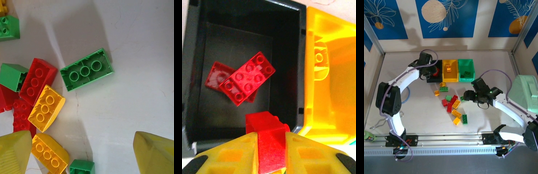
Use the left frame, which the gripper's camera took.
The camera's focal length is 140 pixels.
distance the flat green rectangular brick seen at (86, 69) to the spot at (155, 6) (mm) ... 109
the flat green rectangular brick seen at (86, 69) distance from lens (mm) ... 182
distance from camera to the spot at (155, 6) (mm) ... 168
estimated depth of the spot at (157, 141) (mm) ... 78
the spot at (62, 167) camera depth (mm) ... 200
the spot at (43, 85) distance from lens (mm) ... 196
camera depth of the spot at (57, 88) (mm) ... 216
depth reading for the spot at (70, 150) (mm) ... 218
